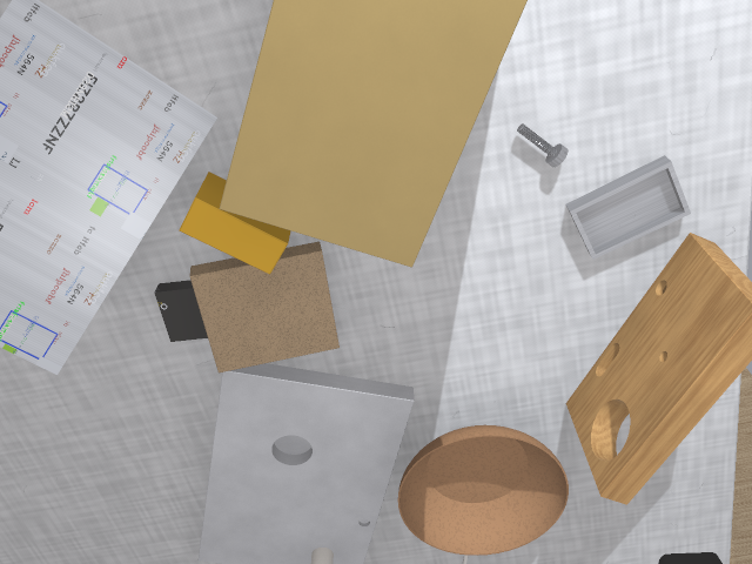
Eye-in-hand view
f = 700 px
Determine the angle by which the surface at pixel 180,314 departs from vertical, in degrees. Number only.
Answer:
90
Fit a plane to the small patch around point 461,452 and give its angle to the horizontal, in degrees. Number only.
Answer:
0
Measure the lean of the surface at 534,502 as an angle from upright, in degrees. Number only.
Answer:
43
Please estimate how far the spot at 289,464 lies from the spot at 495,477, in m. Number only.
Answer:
0.173
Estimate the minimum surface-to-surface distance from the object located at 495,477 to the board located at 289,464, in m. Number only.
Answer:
0.011
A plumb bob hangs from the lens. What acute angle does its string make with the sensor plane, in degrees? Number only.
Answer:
59
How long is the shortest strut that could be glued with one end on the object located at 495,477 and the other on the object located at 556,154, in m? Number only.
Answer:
0.203
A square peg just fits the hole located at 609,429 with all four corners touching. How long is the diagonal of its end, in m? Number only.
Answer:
0.044
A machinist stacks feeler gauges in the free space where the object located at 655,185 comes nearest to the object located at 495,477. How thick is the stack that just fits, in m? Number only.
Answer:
0.146
